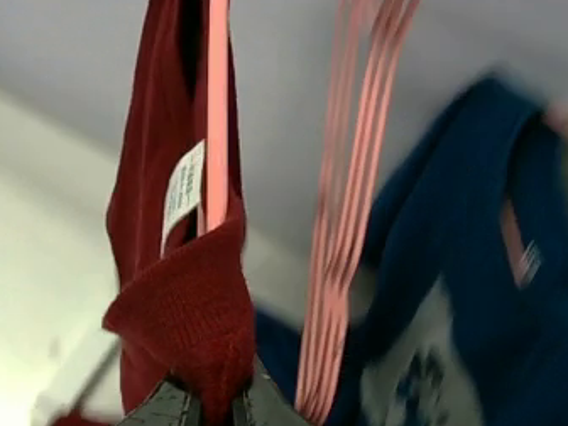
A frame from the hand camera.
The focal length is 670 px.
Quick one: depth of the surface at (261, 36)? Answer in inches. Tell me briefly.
I'd estimate 26.3 in.

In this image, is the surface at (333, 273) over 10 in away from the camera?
Yes

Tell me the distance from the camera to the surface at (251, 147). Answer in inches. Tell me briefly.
About 29.7 in from the camera.

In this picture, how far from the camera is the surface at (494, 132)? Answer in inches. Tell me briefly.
19.9 in.

